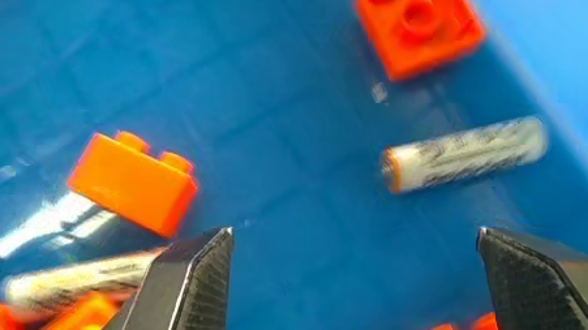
Query: Need the battery located at (505, 145)'s length. A rough figure will do.
Result: About 48 millimeters, I think.
Query: how far away is the battery located at (505, 145) from the camera in this shot
A rough figure will do.
Result: Close to 145 millimeters.
Query: I'd like to know the width of the battery located at (505, 145). A rough figure will do.
Result: About 13 millimeters across.
